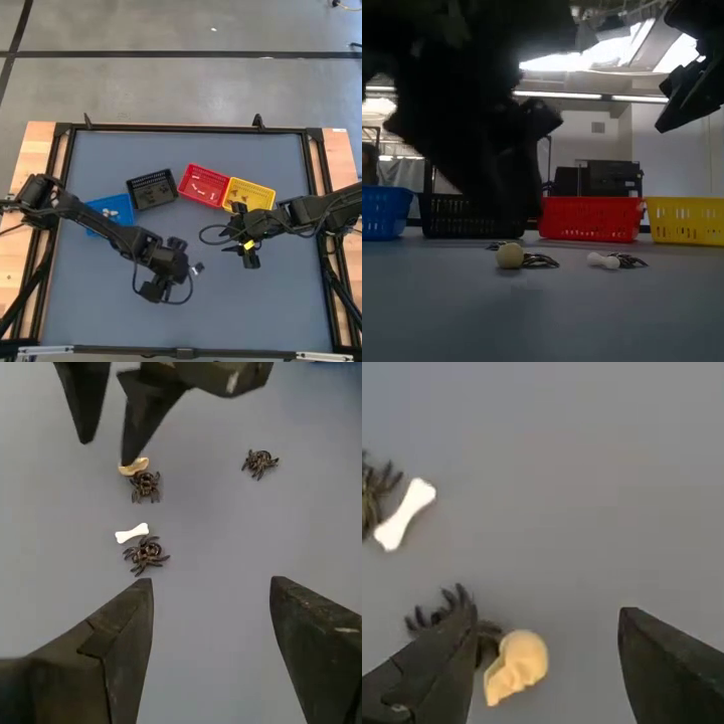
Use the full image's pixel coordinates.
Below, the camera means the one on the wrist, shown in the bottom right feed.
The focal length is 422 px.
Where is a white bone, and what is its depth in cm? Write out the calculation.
Location: (402, 514)
Endpoints: (381, 543), (428, 483)
Span in the image = √((428 − 381)² + (543 − 483)²) = 76 px
True span ≈ 2.6 cm
Depth = focal length × true span ÷ span in the image = 422 × 2.6 ÷ 76 = 14.4 cm
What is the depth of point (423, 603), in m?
0.140
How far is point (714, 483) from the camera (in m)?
0.140
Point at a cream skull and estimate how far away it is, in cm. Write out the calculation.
Location: (516, 668)
Endpoints: (484, 679), (546, 645)
Span in the image = √((546 − 484)² + (679 − 645)²) = 71 px
True span ≈ 2.1 cm
Depth = focal length × true span ÷ span in the image = 422 × 2.1 ÷ 71 = 12.5 cm
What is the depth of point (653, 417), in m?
0.145
